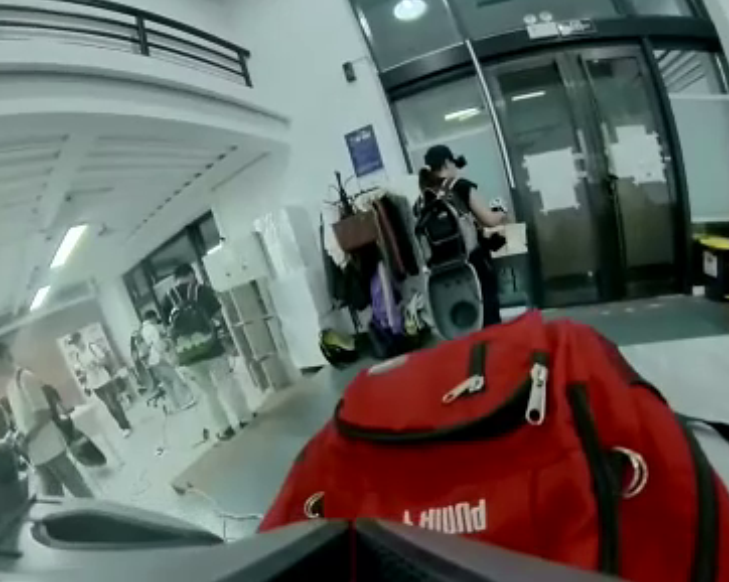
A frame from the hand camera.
nearest to cam (the backpack at (544, 444)|the surface at (196, 466)) = backpack at (544, 444)
nearest pick (the surface at (478, 417), the surface at (333, 164)) = surface at (478, 417)
dist the surface at (542, 162) to the backpack at (544, 444) (feet) = 11
camera range to the surface at (542, 162) (feet) = 9
the surface at (456, 520) compared to the surface at (325, 331), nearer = surface at (456, 520)
spatial distance the surface at (325, 331) to the surface at (313, 141) (feet) = 6
lens-to-surface at (313, 141) distance (feet) = 10
Distance (the surface at (478, 417), the surface at (196, 466)) (feet) = 9
